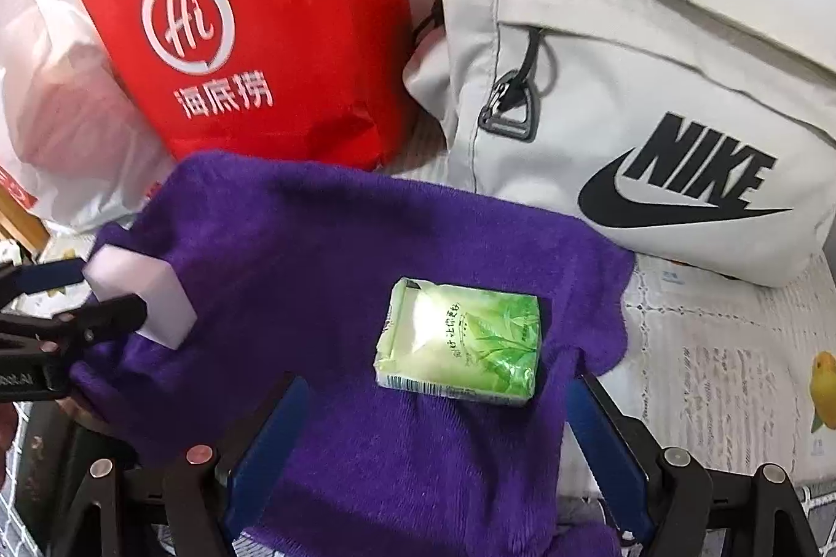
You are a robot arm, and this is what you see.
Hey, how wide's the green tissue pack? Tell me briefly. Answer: About 7.6 cm, judging by the image.
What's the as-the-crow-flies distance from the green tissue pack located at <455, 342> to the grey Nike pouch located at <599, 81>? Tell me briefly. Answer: About 14.9 cm, straight-line.
